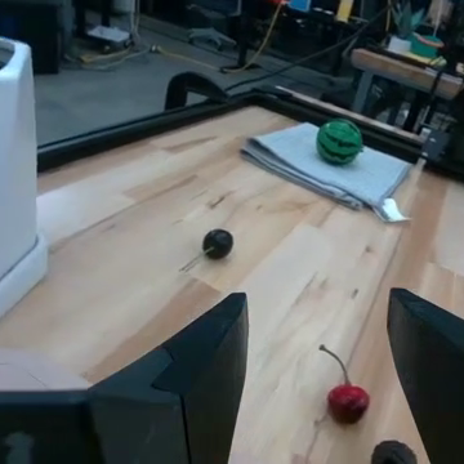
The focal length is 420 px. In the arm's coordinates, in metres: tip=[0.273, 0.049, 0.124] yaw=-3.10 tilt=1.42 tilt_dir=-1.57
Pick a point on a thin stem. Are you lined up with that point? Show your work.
Thin stem: at (322, 348)
Where the gripper would land if lowered vertically: below the picture
Gap right in the picture ≈ 0.054 m
Gap up in the picture ≈ 0.124 m
Picture right, in the arm's axes = (cos(yaw), sin(yaw)) = (cos(-3.10), sin(-3.10)) = (-0.999, -0.042)
Picture up, in the arm's axes = (-sin(yaw), cos(yaw)) = (0.042, -0.999)
Move = gap right · picture right + gap up · picture up = 0.054 · (-0.999, -0.042) + 0.124 · (0.042, -0.999) = (-0.049, -0.126) m
New position = tip + move = (0.273, 0.049) + (-0.049, -0.126) = (0.224, -0.077) m
Distance to move = √((-0.049)² + (-0.126)²) = 0.135 m
Lined up (within 0.02 m)? 0.135 ≥ 0.02, so no
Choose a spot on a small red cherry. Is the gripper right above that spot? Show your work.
Small red cherry: at (348, 400)
Where the gripper would land if lowered vertically: below the picture
Gap right in the picture ≈ 0.062 m
Gap up in the picture ≈ 0.076 m
Picture right, in the arm's axes = (cos(yaw), sin(yaw)) = (cos(-3.10), sin(-3.10)) = (-0.999, -0.042)
Picture up, in the arm's axes = (-sin(yaw), cos(yaw)) = (0.042, -0.999)
Move = gap right · picture right + gap up · picture up = 0.062 · (-0.999, -0.042) + 0.076 · (0.042, -0.999) = (-0.059, -0.079) m
New position = tip + move = (0.273, 0.049) + (-0.059, -0.079) = (0.214, -0.030) m
Distance to move = √((-0.059)² + (-0.079)²) = 0.099 m
Lined up (within 0.02 m)? 0.099 ≥ 0.02, so no
